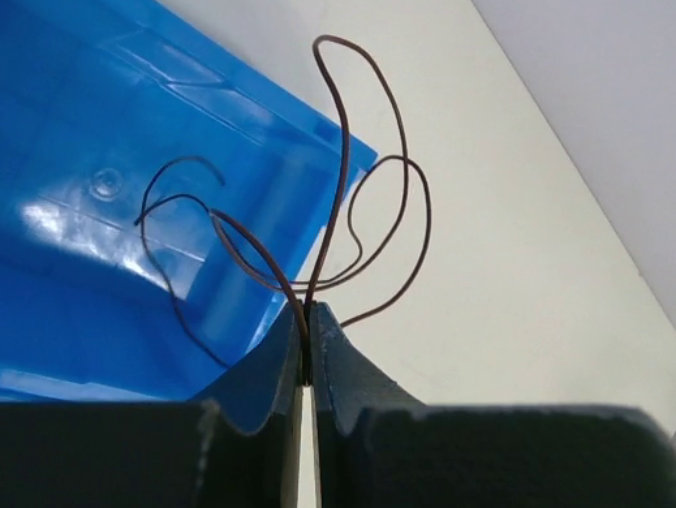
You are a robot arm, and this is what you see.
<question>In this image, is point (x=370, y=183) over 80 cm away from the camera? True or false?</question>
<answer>false</answer>
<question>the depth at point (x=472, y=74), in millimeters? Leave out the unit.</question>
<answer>407</answer>
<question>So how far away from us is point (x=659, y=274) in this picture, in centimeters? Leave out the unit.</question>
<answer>62.4</answer>
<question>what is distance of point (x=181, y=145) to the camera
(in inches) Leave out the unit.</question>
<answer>11.6</answer>
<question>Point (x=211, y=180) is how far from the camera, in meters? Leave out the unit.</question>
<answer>0.312</answer>
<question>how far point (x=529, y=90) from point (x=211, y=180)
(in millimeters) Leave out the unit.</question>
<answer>294</answer>
